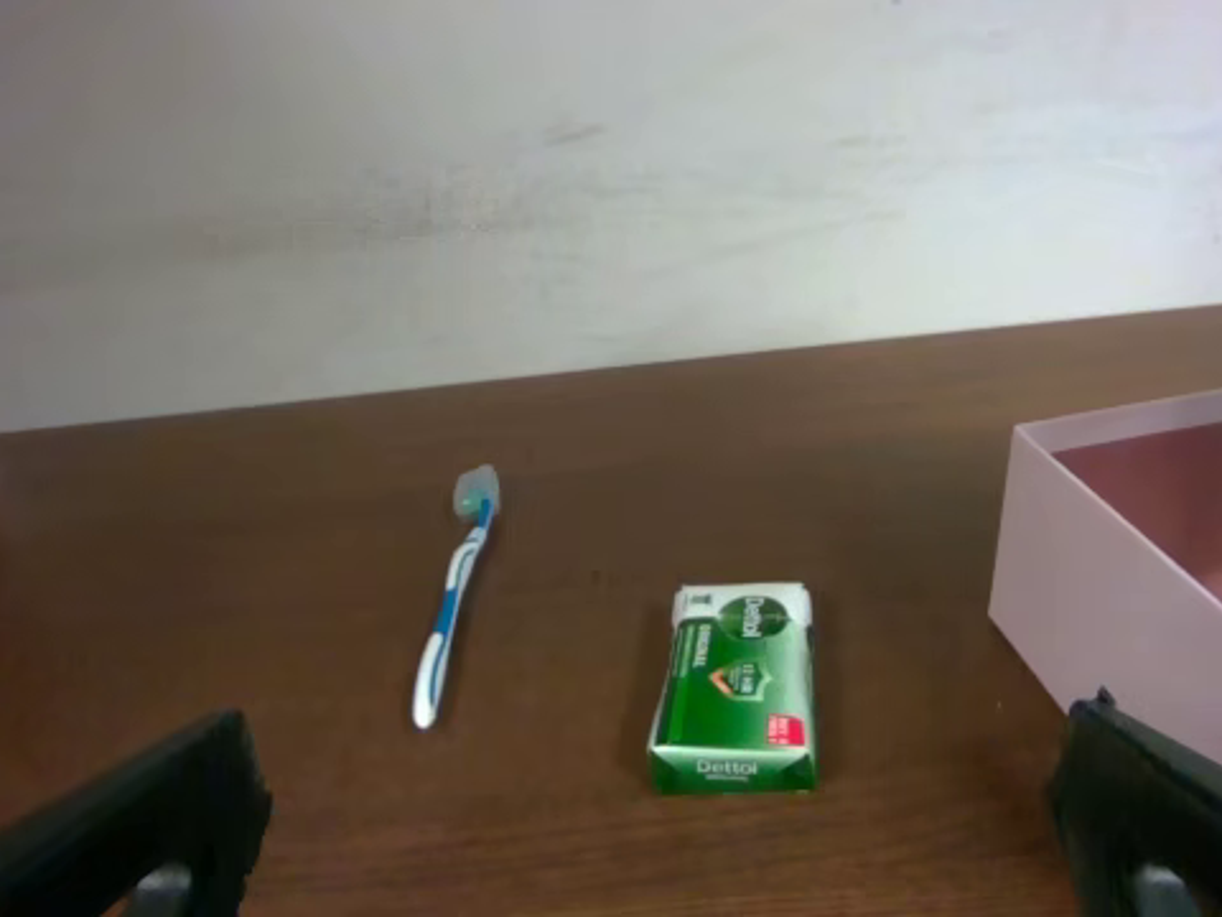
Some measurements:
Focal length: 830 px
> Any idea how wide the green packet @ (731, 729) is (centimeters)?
About 5.3cm.
